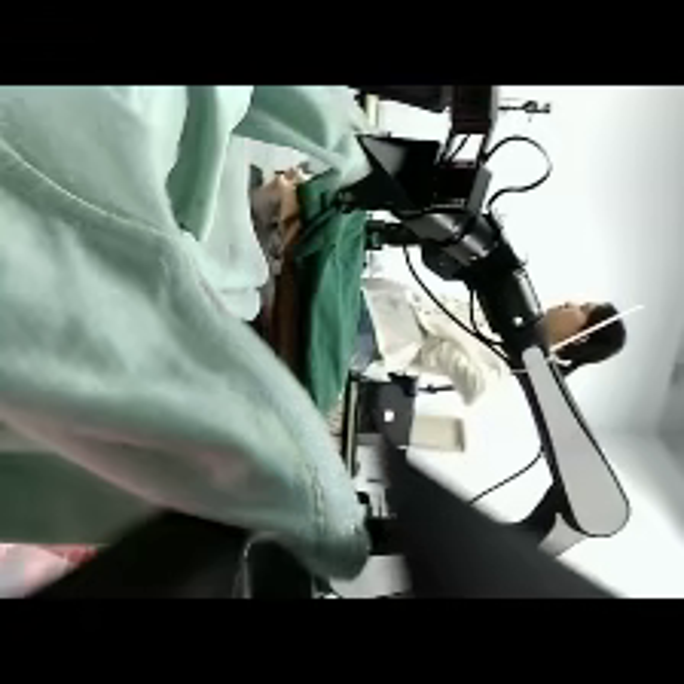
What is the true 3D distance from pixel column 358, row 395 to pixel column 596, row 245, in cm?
225.4cm

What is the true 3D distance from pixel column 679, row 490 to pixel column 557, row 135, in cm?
251.0cm

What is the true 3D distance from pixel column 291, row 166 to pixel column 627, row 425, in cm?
483.9cm

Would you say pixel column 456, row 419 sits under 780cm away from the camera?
Yes

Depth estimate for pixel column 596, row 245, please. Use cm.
445.2cm

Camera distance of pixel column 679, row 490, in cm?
488.5cm

